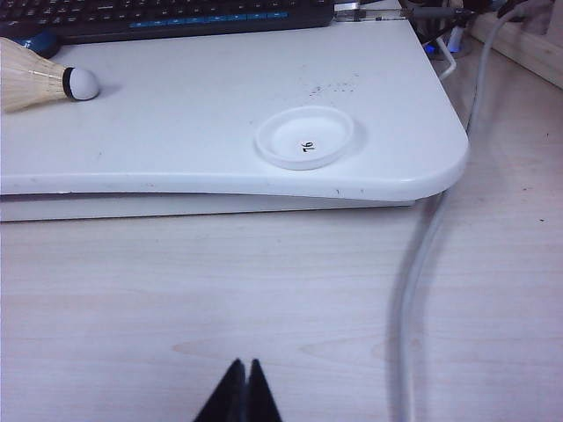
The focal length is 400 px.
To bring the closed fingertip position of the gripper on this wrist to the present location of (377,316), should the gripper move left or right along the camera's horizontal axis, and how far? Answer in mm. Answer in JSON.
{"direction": "right", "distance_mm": 64}

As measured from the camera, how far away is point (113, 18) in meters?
0.463

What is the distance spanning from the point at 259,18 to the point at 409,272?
1.055 feet

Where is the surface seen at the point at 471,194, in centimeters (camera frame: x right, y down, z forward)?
(14.4, -1.2, 31.3)

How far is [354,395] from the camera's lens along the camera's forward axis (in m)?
0.211

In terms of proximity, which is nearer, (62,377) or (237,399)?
(237,399)

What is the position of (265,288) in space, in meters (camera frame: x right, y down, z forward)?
(-0.014, 0.052, 0.264)

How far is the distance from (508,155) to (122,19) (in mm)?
430

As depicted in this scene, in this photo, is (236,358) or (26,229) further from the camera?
(26,229)

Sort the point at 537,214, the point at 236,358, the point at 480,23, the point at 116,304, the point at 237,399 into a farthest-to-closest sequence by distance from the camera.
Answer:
1. the point at 480,23
2. the point at 537,214
3. the point at 116,304
4. the point at 236,358
5. the point at 237,399

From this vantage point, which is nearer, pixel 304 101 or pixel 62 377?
pixel 62 377

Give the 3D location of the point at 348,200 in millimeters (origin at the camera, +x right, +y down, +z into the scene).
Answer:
(43, -6, 276)

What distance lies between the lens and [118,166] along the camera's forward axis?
278mm

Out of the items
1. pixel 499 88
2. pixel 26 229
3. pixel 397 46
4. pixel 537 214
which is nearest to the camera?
pixel 537 214

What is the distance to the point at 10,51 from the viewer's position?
0.335 meters

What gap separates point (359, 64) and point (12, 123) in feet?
0.994

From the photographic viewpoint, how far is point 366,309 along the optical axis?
0.809 feet

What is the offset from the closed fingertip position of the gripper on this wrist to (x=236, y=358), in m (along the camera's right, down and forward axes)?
(-0.020, 0.048, 0.135)

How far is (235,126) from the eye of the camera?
30.3 centimetres

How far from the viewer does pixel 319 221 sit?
0.997ft

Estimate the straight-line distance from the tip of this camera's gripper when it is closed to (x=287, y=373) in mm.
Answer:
137

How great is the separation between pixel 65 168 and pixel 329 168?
0.605 ft

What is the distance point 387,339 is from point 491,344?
0.186ft

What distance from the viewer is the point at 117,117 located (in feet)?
1.082

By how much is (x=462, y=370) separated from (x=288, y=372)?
0.306ft

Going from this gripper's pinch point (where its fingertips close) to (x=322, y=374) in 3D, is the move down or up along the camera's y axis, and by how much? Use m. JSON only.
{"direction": "down", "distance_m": 0.053}

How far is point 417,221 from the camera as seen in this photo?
296mm
